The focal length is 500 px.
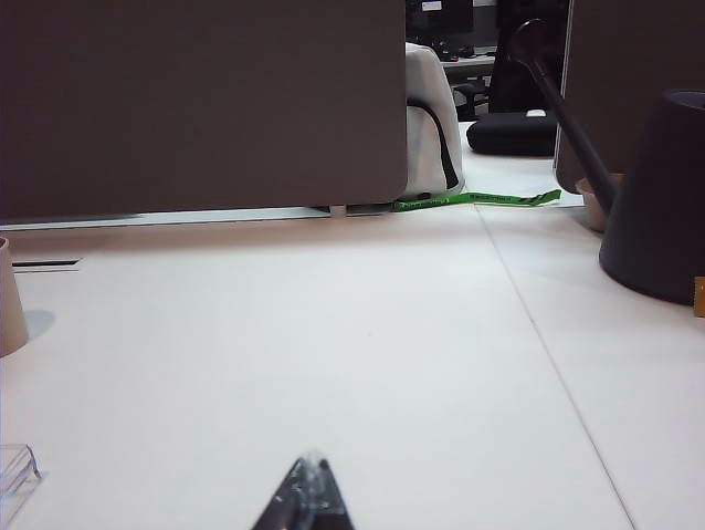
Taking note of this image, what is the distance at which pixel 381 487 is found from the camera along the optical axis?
298mm

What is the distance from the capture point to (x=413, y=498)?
289 millimetres

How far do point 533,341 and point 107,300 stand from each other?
0.432 m

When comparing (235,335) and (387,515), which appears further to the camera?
(235,335)

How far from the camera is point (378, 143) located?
0.675 m

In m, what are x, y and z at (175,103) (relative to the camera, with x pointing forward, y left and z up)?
(0.665, 0.232, 0.212)

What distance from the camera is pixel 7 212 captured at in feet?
2.466

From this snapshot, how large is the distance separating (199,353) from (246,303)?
90 mm

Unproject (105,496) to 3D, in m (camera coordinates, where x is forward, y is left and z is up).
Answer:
(0.306, 0.149, -0.139)

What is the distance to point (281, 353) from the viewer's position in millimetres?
432

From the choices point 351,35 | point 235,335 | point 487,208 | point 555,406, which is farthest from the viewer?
point 487,208

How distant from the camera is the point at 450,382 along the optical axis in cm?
38.1

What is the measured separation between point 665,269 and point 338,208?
0.419 meters

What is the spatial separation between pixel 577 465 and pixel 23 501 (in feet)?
1.099

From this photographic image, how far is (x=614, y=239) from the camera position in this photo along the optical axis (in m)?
0.513

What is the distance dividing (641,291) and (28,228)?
0.835 meters

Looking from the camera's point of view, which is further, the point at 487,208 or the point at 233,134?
the point at 487,208

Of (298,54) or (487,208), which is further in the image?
(487,208)

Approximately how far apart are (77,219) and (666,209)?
0.786 meters

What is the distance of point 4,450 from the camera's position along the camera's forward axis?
13.65 inches

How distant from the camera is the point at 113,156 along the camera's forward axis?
2.303 feet

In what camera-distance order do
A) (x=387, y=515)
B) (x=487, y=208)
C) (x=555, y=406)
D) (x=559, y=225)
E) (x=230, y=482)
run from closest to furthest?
(x=387, y=515), (x=230, y=482), (x=555, y=406), (x=559, y=225), (x=487, y=208)

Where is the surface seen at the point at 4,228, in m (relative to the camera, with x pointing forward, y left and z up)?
(0.787, 0.538, 0.057)
